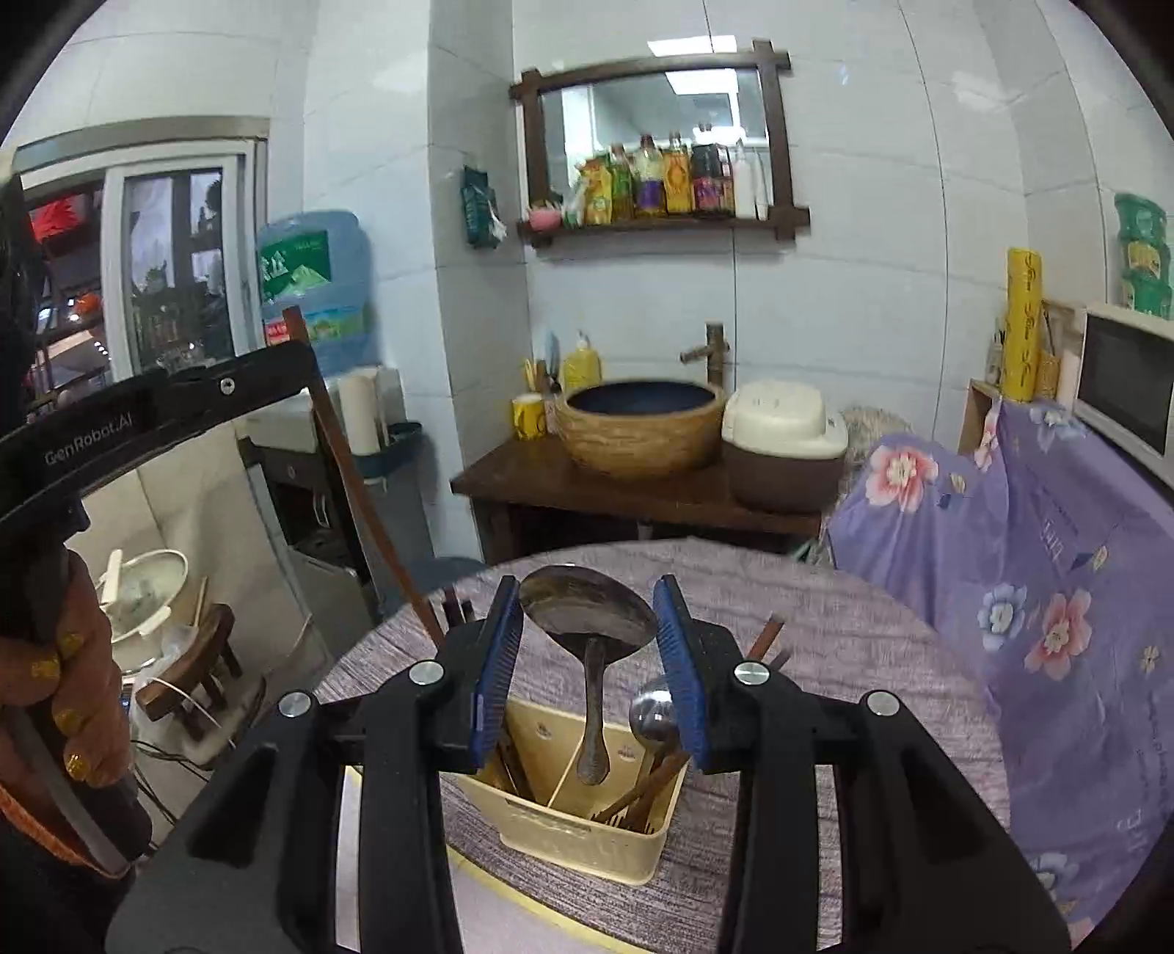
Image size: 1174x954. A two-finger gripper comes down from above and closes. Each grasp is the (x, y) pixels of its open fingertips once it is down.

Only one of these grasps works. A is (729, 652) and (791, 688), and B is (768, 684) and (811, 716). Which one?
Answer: A

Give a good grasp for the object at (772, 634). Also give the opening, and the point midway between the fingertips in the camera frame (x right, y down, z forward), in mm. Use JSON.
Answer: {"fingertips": [[740, 654], [780, 685]], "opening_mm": 29, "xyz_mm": [85, 97, 198]}

